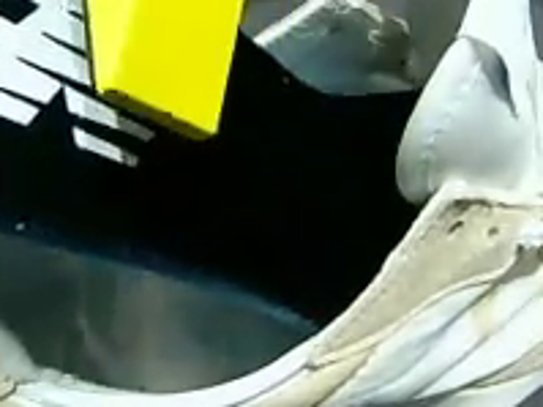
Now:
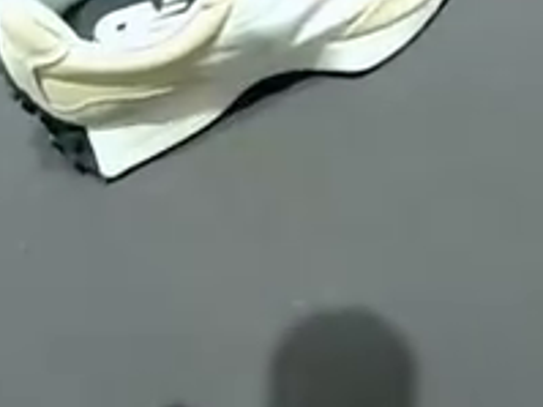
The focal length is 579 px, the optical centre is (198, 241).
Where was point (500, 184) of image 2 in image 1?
out of view
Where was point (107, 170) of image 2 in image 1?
out of view
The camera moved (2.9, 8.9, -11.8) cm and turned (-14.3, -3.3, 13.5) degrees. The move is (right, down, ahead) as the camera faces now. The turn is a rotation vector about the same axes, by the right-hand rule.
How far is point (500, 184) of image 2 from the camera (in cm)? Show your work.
Match in image 1: out of view, so can't triangulate
Depth ≈ 28.1 cm
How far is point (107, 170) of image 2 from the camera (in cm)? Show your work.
Match in image 1: out of view, so can't triangulate
Depth ≈ 30.6 cm
